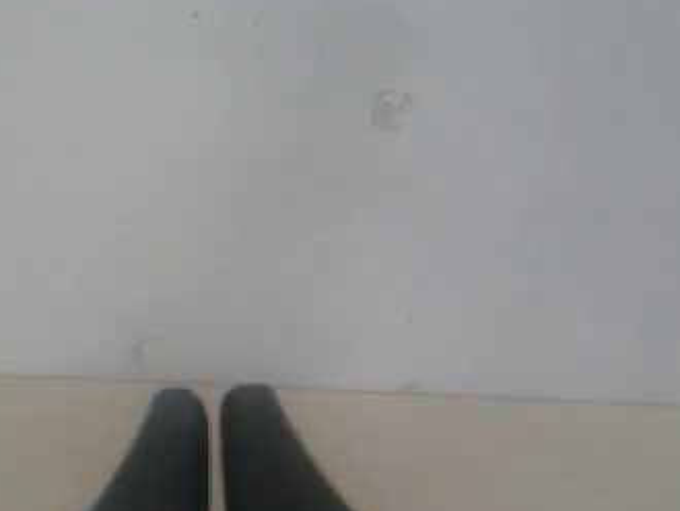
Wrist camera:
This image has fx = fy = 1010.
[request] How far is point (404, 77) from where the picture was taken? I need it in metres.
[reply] 0.629 m
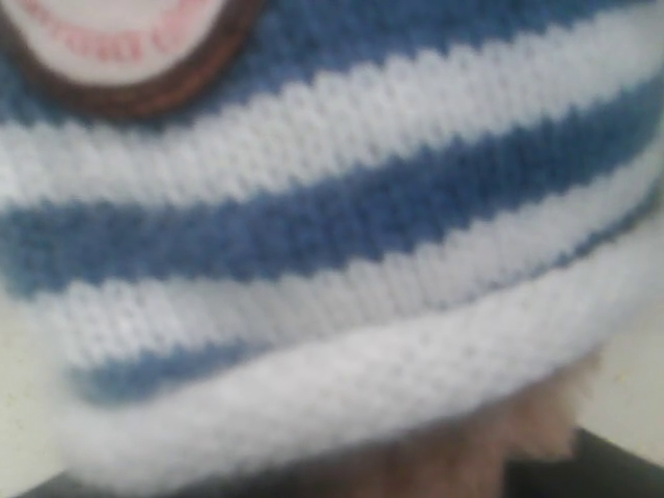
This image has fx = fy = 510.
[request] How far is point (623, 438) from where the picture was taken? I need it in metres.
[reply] 0.160 m
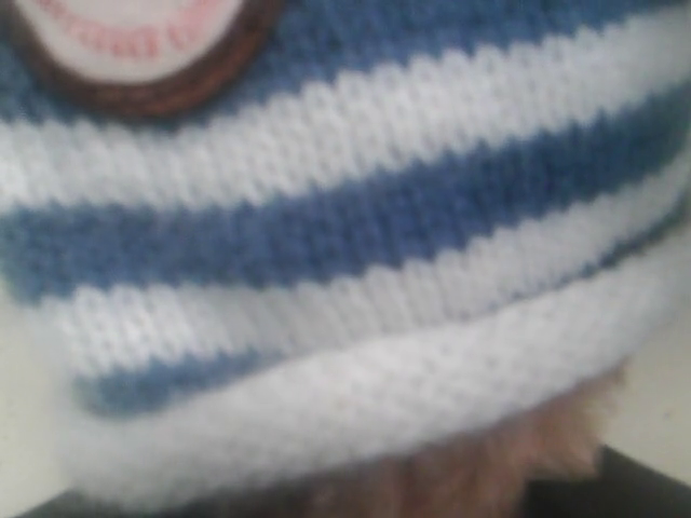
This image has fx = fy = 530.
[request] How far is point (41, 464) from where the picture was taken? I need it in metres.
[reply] 0.295 m
